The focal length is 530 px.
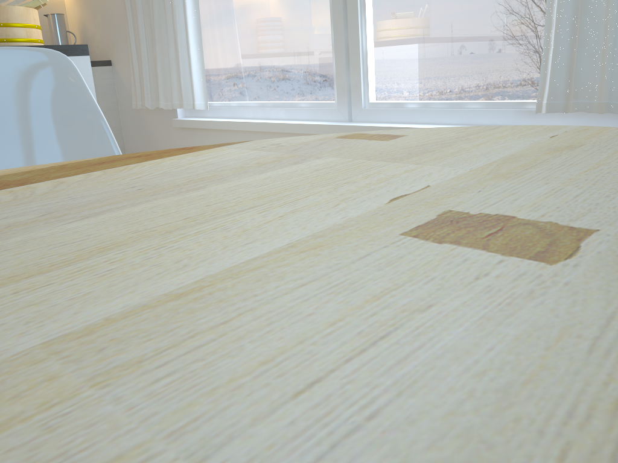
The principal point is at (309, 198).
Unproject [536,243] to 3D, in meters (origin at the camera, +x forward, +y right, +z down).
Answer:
(0.29, 0.12, 0.02)

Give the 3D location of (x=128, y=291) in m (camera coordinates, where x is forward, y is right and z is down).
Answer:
(0.26, -0.09, 0.05)

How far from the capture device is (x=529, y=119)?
200cm

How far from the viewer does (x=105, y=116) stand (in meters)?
3.87

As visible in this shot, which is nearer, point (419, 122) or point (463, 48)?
point (463, 48)

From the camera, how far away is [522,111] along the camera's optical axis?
6.58 ft

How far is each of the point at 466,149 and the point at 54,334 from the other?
470 mm

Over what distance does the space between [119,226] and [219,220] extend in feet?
0.23

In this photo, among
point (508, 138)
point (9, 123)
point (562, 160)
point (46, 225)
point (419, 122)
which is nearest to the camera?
point (46, 225)

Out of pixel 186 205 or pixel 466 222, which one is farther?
pixel 186 205

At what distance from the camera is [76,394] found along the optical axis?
0.58 feet

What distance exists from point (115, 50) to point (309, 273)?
3.92 metres

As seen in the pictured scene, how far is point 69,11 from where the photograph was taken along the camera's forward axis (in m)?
4.11

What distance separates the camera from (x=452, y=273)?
0.84ft

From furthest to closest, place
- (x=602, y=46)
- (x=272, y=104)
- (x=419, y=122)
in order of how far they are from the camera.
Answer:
(x=272, y=104) > (x=419, y=122) > (x=602, y=46)

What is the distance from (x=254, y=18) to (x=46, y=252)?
277 cm

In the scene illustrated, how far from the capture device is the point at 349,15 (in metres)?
2.44

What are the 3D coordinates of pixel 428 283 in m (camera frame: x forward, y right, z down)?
(0.25, 0.06, 0.04)

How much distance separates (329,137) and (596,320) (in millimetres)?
570

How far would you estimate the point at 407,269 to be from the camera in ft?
0.87

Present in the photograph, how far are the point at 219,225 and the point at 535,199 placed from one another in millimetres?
218

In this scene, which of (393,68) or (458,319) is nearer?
(458,319)

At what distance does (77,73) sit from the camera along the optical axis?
1095 millimetres
